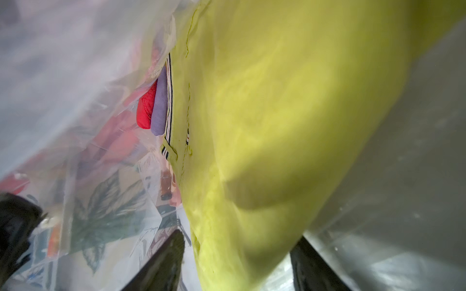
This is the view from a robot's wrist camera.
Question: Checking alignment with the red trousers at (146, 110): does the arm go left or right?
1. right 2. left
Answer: 2. left

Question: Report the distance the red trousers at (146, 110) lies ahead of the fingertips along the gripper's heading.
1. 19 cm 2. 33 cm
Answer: 2. 33 cm

